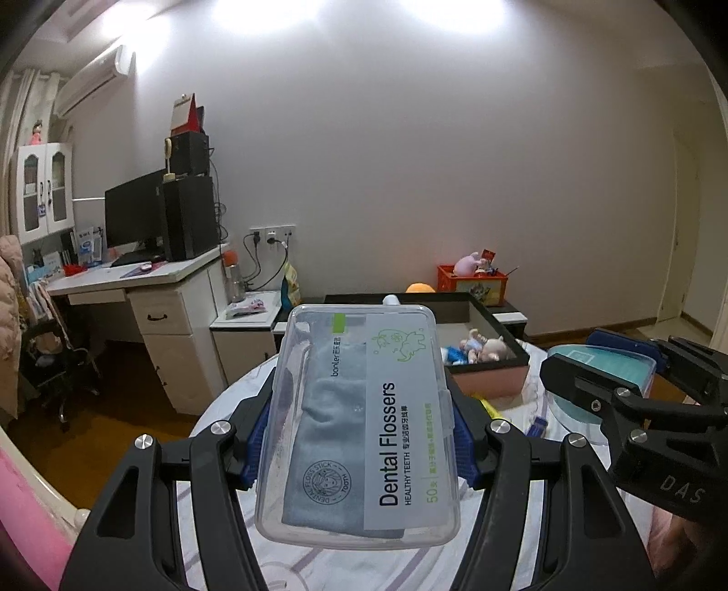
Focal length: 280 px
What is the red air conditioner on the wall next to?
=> The air conditioner is white, not red, and it is next to the curtain.
Does point 454,462 or point 379,207 sit farther from the camera? Return JSON.
=> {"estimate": "point 379,207"}
Not the pixel distance, the real one: how far is point 559,218 from the monitor near 136,213? Report lengths in meters. Return JSON.
=> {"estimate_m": 2.436}
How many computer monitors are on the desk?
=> Just one.
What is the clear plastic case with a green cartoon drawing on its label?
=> A dental flosser box.
